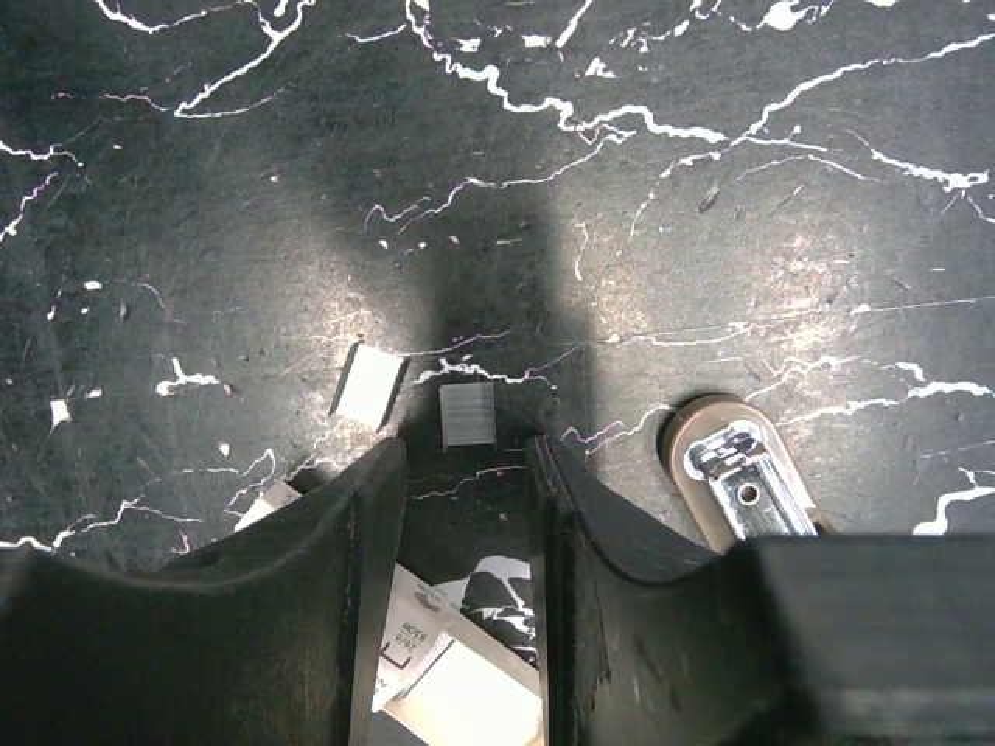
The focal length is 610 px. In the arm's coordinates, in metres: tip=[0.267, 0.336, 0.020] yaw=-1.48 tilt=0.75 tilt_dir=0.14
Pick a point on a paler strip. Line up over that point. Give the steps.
Paler strip: pixel (370, 384)
Where the gripper would land: (466, 444)
Error right in the image: about -0.023 m
Error up in the image: about 0.014 m
Image right, in the arm's axes = (cos(yaw), sin(yaw)) = (cos(-1.48), sin(-1.48)) = (0.091, -0.996)
Image up, in the arm's axes = (-sin(yaw), cos(yaw)) = (0.996, 0.091)
Move = error right * image right + error up * image up = -0.023 * (0.091, -0.996) + 0.014 * (0.996, 0.091) = (0.012, 0.024) m
New position = tip + move = (0.267, 0.336) + (0.012, 0.024) = (0.279, 0.360) m
Distance to move = sqrt(0.012^2 + 0.024^2) = 0.027 m
Already lined up (within 0.02 m)? 0.027 >= 0.02, so no
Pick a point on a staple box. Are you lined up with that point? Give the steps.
Staple box: pixel (453, 670)
Where the gripper would land: (466, 444)
Error right in the image: about -0.002 m
Error up in the image: about -0.055 m
Image right, in the arm's axes = (cos(yaw), sin(yaw)) = (cos(-1.48), sin(-1.48)) = (0.091, -0.996)
Image up, in the arm's axes = (-sin(yaw), cos(yaw)) = (0.996, 0.091)
Move = error right * image right + error up * image up = -0.002 * (0.091, -0.996) + (-0.055) * (0.996, 0.091) = (-0.055, -0.003) m
New position = tip + move = (0.267, 0.336) + (-0.055, -0.003) = (0.212, 0.333) m
Distance to move = sqrt((-0.055)^2 + (-0.003)^2) = 0.055 m
Lined up (within 0.02 m)? 0.055 >= 0.02, so no
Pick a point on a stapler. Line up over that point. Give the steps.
Stapler: pixel (739, 484)
Where the gripper would land: (466, 444)
Error right in the image: about 0.064 m
Error up in the image: about -0.006 m
Image right, in the arm's axes = (cos(yaw), sin(yaw)) = (cos(-1.48), sin(-1.48)) = (0.091, -0.996)
Image up, in the arm's axes = (-sin(yaw), cos(yaw)) = (0.996, 0.091)
Move = error right * image right + error up * image up = 0.064 * (0.091, -0.996) + (-0.006) * (0.996, 0.091) = (0.000, -0.064) m
New position = tip + move = (0.267, 0.336) + (0.000, -0.064) = (0.267, 0.272) m
Distance to move = sqrt(0.000^2 + (-0.064)^2) = 0.064 m
Already lined up (within 0.02 m)? 0.064 >= 0.02, so no
